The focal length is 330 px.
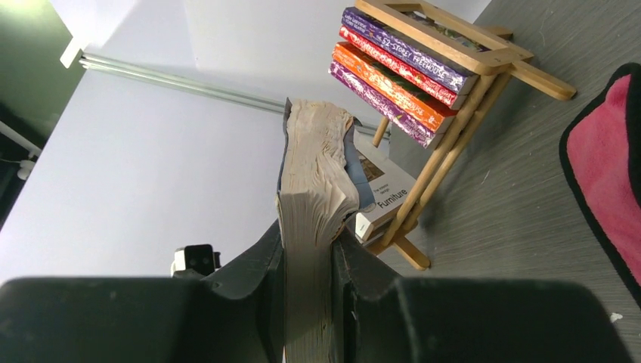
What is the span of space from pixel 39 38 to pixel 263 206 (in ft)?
5.167

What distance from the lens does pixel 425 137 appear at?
416mm

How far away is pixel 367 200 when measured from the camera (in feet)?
0.401

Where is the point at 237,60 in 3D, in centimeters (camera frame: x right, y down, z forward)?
(-20.9, -33.1, 86.4)

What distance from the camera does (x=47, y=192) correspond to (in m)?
0.816

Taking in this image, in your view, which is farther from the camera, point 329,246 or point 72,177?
point 72,177

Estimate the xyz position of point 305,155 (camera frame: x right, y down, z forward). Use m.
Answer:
(-0.005, -0.012, 0.131)

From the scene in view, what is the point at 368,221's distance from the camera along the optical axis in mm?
507

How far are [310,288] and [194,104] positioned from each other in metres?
0.963

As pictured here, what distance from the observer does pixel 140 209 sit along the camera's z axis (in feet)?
2.774

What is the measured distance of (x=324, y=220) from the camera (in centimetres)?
11.3

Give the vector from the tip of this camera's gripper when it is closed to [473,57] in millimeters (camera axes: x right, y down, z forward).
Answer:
(169, -153, 193)

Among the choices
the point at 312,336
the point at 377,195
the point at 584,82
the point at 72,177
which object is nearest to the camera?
the point at 312,336

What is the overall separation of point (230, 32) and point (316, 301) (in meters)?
0.806

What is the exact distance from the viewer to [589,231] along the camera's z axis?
30.0cm

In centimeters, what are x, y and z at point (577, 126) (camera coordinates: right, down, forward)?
(26.8, -6.1, 33.2)

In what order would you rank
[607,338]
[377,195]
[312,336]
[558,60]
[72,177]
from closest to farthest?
[607,338], [312,336], [558,60], [377,195], [72,177]

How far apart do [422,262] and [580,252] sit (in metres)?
0.285

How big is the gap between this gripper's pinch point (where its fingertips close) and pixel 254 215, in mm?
769

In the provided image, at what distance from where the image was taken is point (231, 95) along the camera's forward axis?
0.970 meters

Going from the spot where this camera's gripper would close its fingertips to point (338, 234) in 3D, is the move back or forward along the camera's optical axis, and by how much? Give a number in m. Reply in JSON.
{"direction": "back", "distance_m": 0.033}

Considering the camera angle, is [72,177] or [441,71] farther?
[72,177]

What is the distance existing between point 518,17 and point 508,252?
344 mm

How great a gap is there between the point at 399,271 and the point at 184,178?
1.990ft

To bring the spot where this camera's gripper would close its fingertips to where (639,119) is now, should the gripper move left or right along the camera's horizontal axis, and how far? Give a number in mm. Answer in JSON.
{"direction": "right", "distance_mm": 250}

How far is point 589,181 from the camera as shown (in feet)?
1.004

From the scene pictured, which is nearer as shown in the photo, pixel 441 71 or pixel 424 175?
pixel 441 71
